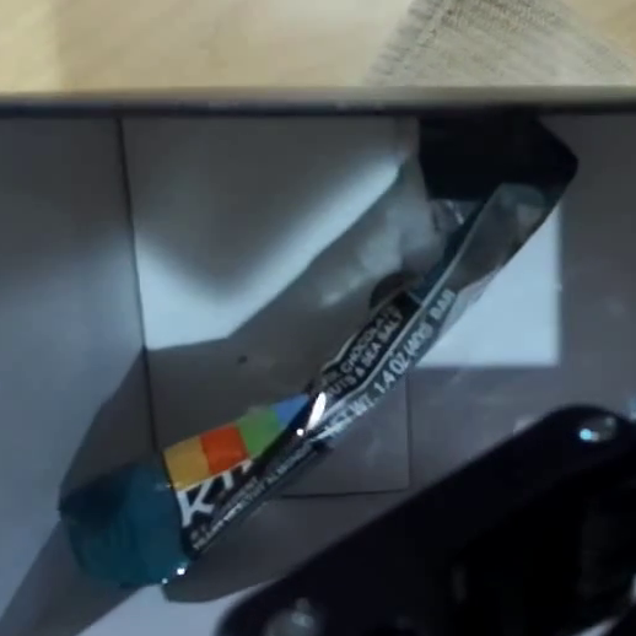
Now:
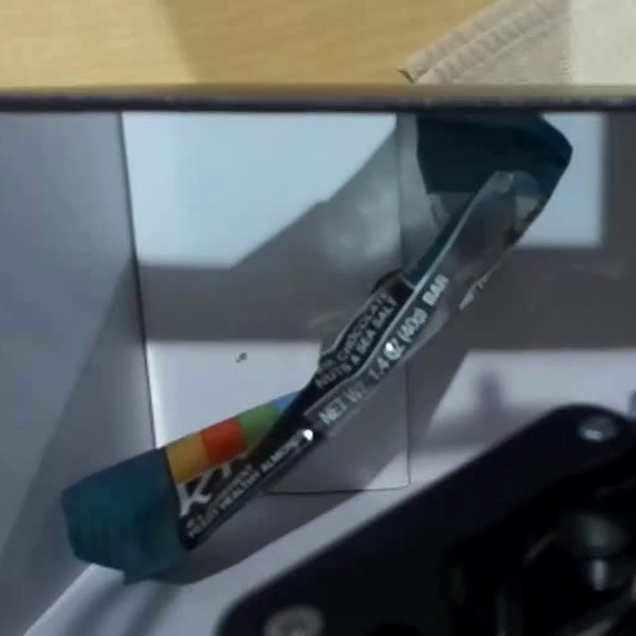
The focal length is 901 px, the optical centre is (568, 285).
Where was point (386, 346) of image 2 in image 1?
moved
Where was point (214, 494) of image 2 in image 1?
moved
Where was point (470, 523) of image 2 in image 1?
on the gripper
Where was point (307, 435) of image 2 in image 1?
moved
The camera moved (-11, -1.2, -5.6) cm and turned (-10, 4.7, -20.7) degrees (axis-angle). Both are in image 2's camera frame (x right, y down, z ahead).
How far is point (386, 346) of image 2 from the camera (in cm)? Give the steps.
Same point in image 1: it moved, so can't triangulate
Depth by eye ≈ 20.5 cm
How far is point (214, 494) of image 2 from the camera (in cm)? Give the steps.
Same point in image 1: it moved, so can't triangulate
Depth by eye ≈ 20.4 cm
